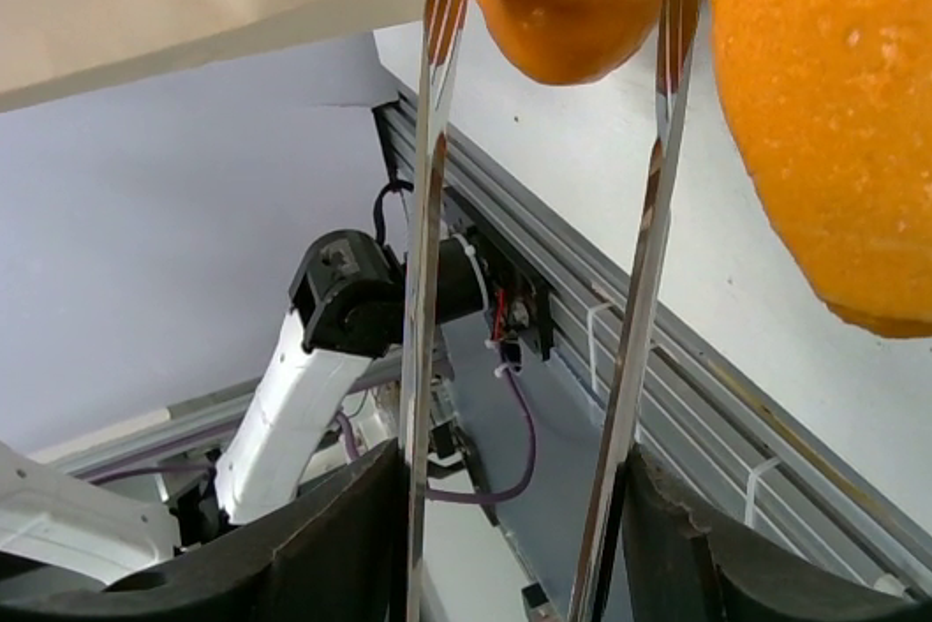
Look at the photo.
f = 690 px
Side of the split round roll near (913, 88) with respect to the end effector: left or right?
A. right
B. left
A.
